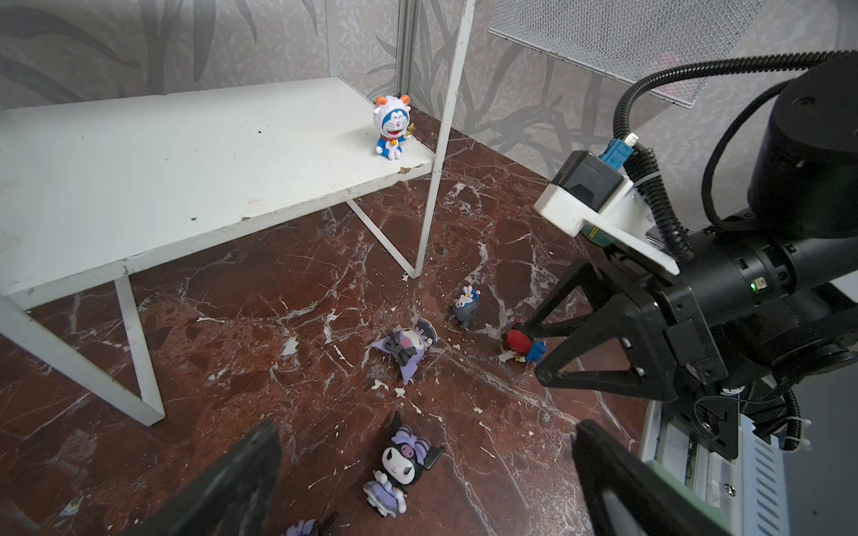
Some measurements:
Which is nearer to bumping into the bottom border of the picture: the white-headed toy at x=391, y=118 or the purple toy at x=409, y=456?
The purple toy.
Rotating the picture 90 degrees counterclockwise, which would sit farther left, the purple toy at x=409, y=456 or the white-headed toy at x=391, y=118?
The white-headed toy.
